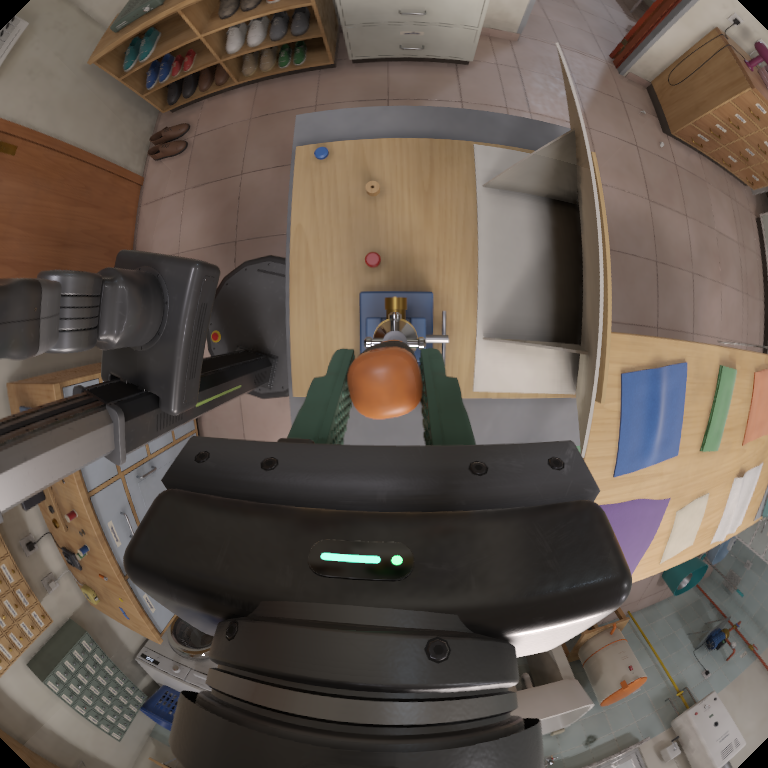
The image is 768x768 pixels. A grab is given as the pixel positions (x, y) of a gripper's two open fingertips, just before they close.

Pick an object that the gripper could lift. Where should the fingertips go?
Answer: [[309, 160], [335, 148]]

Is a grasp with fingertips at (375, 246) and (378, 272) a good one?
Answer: Yes

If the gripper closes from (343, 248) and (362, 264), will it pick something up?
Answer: No

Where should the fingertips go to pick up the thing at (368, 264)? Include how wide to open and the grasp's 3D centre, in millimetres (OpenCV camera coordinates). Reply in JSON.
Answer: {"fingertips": [[358, 266], [387, 253]], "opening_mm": 47, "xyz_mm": [-17, -188, 453]}

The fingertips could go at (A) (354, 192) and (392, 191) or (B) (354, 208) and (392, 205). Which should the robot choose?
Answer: A

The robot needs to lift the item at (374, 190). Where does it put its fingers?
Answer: [[360, 193], [386, 187]]

